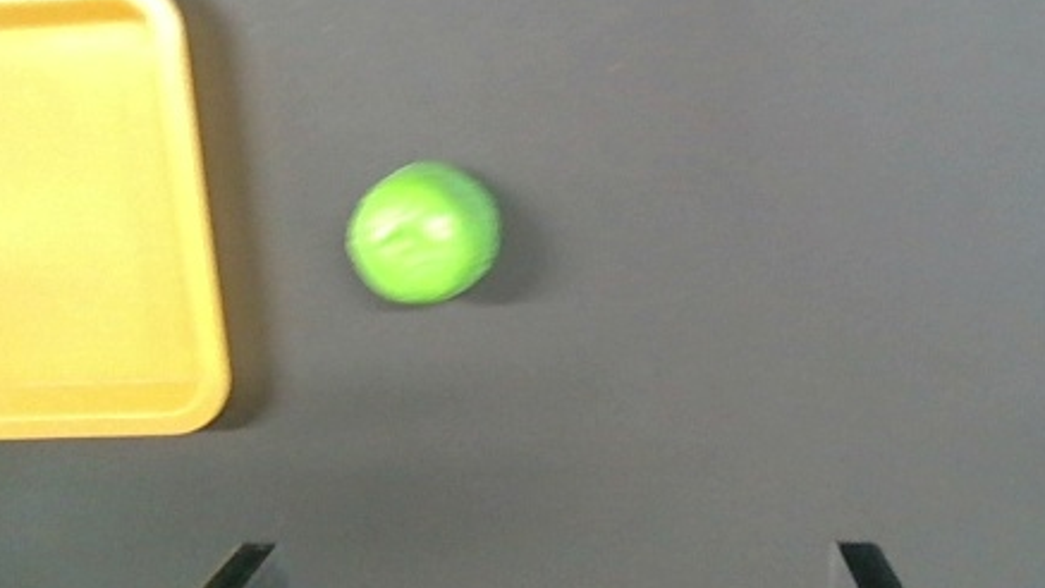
From this photo, how wide is the apple near column 424, row 233?
~0.082 m

How far is the apple near column 424, row 233 located from the tray near column 202, row 223?
~0.143 m

depth from camera for the apple near column 424, row 233
~0.473 m

How far does the camera sit from the tray near column 202, row 223?
~0.519 m

